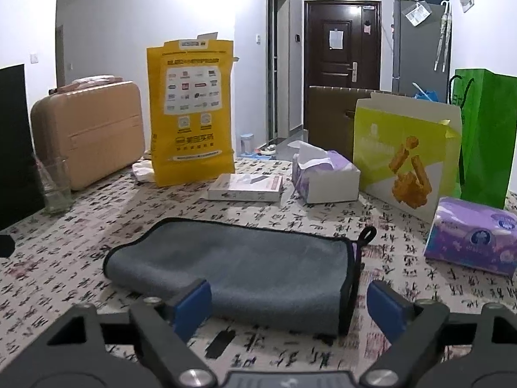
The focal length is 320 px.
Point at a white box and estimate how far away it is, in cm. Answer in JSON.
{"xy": [229, 186], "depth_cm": 57.5}
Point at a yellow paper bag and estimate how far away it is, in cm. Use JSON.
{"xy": [188, 73], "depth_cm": 53.3}
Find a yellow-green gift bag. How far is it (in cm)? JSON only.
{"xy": [406, 140], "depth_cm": 48.2}
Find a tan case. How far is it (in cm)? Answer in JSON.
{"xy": [91, 126], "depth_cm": 60.3}
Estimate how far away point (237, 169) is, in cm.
74.3
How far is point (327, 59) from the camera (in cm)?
432.8
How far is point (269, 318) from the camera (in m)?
0.286
